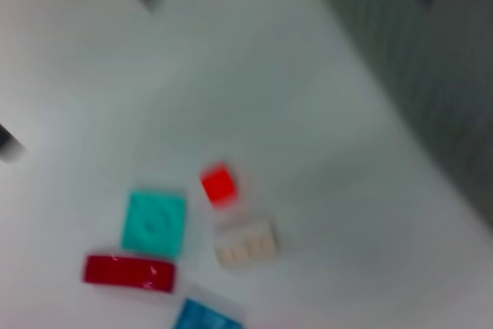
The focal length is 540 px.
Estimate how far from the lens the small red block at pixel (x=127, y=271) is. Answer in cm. 28.8
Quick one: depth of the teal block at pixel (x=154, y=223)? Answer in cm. 29.4
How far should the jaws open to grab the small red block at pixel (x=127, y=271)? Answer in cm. 1.5
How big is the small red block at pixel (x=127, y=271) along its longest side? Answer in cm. 5.0
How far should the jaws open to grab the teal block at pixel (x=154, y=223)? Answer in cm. 3.3
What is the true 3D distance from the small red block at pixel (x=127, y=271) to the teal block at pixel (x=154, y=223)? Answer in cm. 2.9
